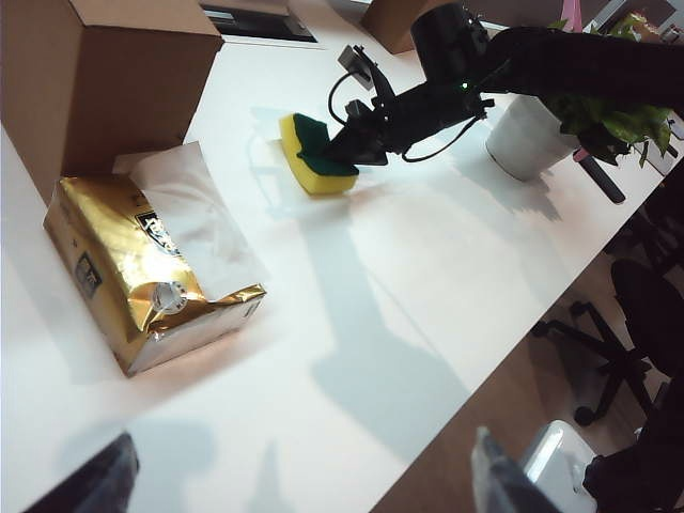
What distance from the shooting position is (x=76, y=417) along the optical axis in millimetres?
306

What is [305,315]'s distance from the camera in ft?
1.487

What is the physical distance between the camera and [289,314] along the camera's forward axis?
44.5cm

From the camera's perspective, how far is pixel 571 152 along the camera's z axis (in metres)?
0.871

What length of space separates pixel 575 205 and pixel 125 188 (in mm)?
929

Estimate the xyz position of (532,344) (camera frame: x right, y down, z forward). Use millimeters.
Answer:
(791, 379, 2121)

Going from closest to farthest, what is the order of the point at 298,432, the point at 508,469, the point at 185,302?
the point at 508,469, the point at 185,302, the point at 298,432

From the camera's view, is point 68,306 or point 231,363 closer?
point 68,306

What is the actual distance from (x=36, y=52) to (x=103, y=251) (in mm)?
133

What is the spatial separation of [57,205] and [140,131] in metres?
0.077

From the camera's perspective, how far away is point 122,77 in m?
0.303

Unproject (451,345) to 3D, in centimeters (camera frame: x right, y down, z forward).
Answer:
(11.2, 9.8, 54.2)

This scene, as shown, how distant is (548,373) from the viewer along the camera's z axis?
81.09 inches

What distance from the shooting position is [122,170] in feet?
1.192

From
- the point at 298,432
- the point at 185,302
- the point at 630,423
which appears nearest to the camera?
the point at 185,302

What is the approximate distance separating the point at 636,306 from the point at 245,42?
1.656m

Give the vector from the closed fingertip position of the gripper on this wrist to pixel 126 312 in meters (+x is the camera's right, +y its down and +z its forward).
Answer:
(-0.136, -0.002, 0.220)

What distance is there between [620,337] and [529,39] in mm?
2540

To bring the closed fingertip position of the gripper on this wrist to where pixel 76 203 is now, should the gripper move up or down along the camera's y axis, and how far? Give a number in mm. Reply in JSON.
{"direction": "up", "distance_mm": 75}

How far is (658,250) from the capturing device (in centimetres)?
300.5

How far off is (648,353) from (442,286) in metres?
1.482

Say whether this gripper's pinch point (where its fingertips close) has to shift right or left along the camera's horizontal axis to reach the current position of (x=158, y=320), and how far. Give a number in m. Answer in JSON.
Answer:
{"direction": "left", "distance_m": 0.114}

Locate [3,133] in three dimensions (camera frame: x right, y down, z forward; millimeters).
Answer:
(-284, -102, 396)

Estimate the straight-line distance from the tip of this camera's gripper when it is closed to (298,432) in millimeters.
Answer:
305

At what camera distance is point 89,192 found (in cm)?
33.6

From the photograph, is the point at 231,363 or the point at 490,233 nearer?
the point at 231,363

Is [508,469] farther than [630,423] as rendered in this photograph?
No
